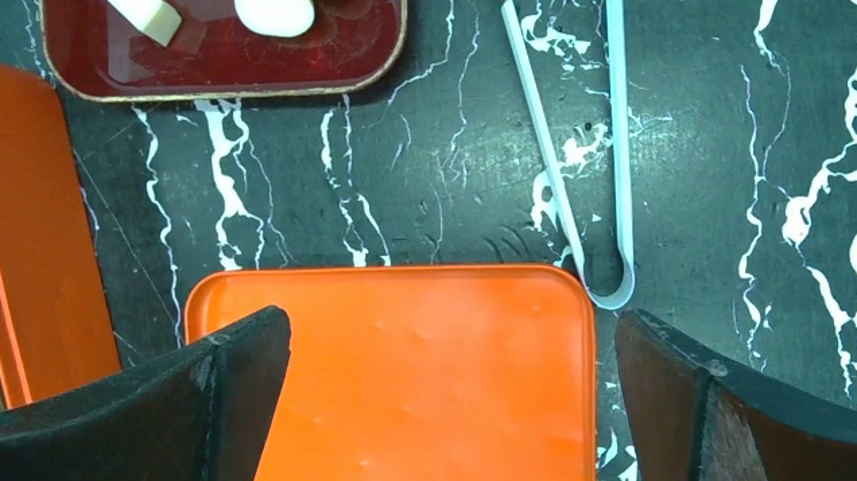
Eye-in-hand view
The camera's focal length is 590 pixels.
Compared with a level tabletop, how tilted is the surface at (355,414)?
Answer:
~0°.
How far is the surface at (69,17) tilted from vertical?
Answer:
~18°.
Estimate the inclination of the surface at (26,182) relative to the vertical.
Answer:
~3°.
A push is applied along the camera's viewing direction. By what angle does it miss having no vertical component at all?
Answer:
~78°.
